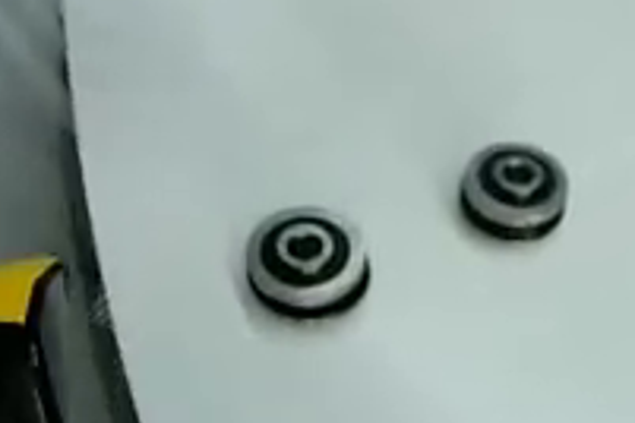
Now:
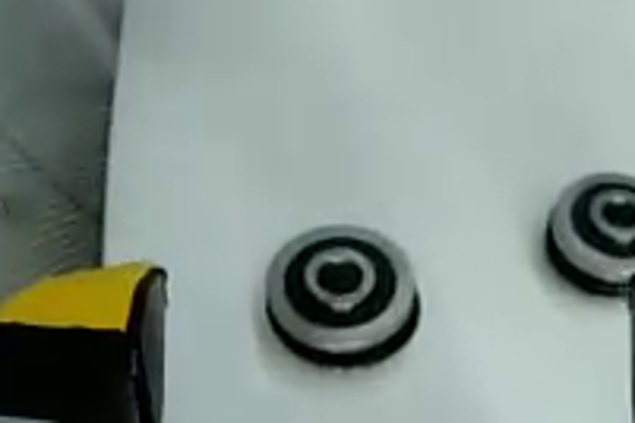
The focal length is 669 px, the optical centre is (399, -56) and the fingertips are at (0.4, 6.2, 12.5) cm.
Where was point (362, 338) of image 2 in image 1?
[327, 294]
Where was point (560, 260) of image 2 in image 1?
[476, 216]
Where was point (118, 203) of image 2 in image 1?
[95, 210]
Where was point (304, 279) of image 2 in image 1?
[277, 250]
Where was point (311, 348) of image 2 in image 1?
[286, 305]
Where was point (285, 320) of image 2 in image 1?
[263, 284]
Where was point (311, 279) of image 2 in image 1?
[282, 250]
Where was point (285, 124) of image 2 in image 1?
[226, 126]
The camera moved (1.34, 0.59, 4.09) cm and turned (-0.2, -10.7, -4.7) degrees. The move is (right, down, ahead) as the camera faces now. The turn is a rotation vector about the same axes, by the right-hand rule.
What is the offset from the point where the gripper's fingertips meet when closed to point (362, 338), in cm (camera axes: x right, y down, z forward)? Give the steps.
Match in image 1: (327, 294)
Lens distortion: too large to triangulate
Depth ≈ 15.5 cm
Right of the camera ≈ -1.0 cm
Down from the camera ≈ 10.5 cm
Offset = (right, down, depth) - fingertips = (-1.0, 10.5, 15.5) - (0.4, 6.2, 12.5) = (-1.4, 4.3, 3.0) cm
If I closed now, would that point be between the fingertips? no
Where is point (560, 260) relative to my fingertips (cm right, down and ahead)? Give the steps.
Match in image 1: (476, 216)
Lens distortion: too large to triangulate
Depth ≈ 18.6 cm
Right of the camera ≈ 5.0 cm
Down from the camera ≈ 9.8 cm
Offset = (right, down, depth) - fingertips = (5.0, 9.8, 18.6) - (0.4, 6.2, 12.5) = (4.6, 3.6, 6.1) cm
If I closed now, would that point be between the fingertips? no
